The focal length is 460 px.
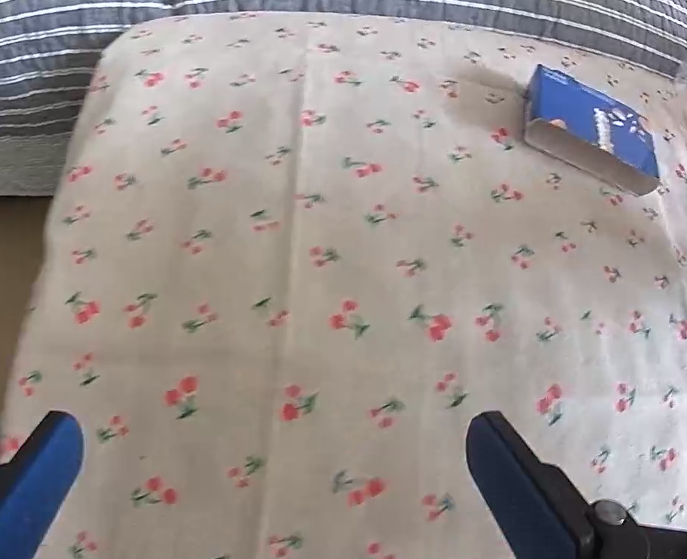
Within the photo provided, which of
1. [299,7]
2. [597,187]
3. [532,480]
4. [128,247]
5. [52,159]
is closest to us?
[532,480]

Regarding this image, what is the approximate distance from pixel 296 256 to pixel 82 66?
290 mm

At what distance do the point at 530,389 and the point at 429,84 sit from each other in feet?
0.610

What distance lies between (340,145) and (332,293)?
84 millimetres

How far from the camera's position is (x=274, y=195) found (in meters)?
0.216

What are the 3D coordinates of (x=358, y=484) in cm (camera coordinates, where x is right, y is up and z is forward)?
(0.8, -7.7, 16.2)

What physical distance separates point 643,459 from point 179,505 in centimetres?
20.9

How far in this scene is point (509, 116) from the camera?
26.0cm

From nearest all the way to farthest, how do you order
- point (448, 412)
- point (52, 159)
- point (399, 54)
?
point (448, 412) → point (399, 54) → point (52, 159)

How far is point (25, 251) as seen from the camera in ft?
1.756

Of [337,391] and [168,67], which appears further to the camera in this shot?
[168,67]

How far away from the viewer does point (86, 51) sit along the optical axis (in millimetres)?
308

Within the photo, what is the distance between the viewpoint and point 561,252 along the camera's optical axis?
220mm

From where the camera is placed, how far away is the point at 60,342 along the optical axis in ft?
0.582

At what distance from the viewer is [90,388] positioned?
0.170 meters

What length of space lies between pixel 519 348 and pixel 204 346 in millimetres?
137

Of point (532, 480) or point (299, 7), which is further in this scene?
point (299, 7)

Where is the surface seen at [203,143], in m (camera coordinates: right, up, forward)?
(-0.073, 0.073, 0.231)

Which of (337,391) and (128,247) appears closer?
(337,391)

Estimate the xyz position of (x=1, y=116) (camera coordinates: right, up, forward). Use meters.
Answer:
(-0.344, 0.173, 0.354)

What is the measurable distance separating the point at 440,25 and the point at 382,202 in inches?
6.86

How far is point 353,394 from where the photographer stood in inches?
6.98

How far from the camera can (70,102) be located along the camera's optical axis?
35.2 centimetres
